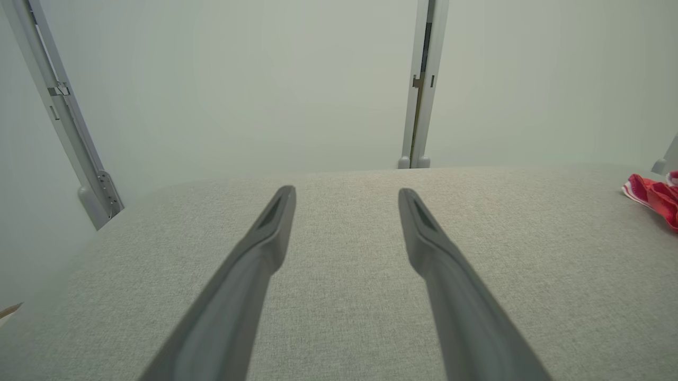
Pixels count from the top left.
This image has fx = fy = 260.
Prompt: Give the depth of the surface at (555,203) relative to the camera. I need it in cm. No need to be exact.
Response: Around 38 centimetres.

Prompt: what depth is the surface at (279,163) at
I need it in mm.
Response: Around 854 millimetres.

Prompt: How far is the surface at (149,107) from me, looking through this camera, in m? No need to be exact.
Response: Around 0.73 metres.

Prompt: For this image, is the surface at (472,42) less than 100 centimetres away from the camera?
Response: Yes.

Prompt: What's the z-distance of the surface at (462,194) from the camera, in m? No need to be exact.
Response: Around 0.40 metres.

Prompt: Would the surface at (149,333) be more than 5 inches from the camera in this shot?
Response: Yes.

